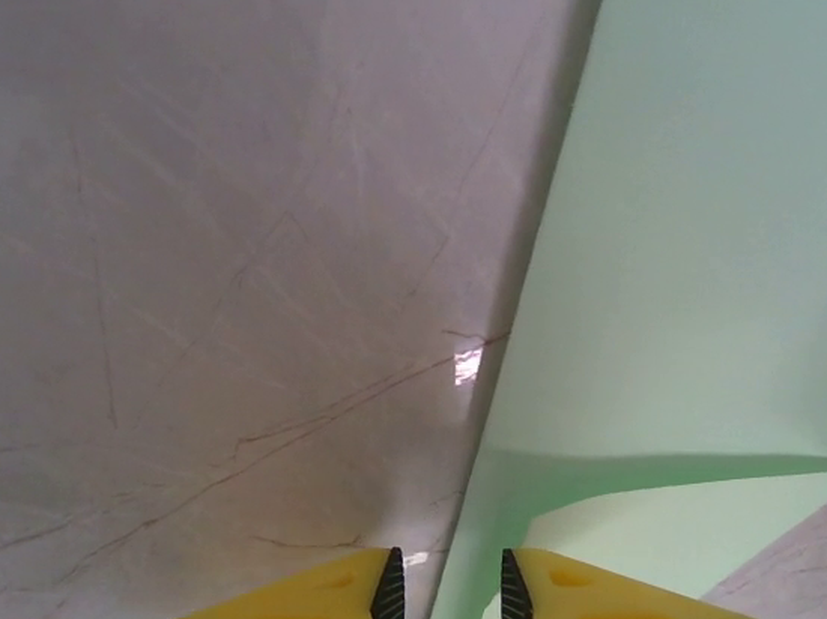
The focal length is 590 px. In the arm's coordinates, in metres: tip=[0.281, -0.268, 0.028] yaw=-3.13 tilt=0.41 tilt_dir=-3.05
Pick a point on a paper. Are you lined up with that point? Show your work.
Paper: at (727, 218)
Where the gripper would land: (427, 536)
Gap right in the picture ≈ 0.052 m
Gap up in the picture ≈ 0.050 m
Picture right, in the arm's axes = (cos(yaw), sin(yaw)) = (cos(-3.13), sin(-3.13)) = (-1.000, -0.012)
Picture up, in the arm's axes = (-sin(yaw), cos(yaw)) = (0.012, -1.000)
Move = gap right × picture right + gap up × picture up = 0.052 × (-1.000, -0.012) + 0.050 × (0.012, -1.000) = (-0.051, -0.051) m
Goal = tip + move = (0.281, -0.268) + (-0.051, -0.051) = (0.230, -0.319) m
Length of the move = √((-0.051)² + (-0.051)²) = 0.072 m
Lined up (within 0.02 m)? 0.072 ≥ 0.02, so no
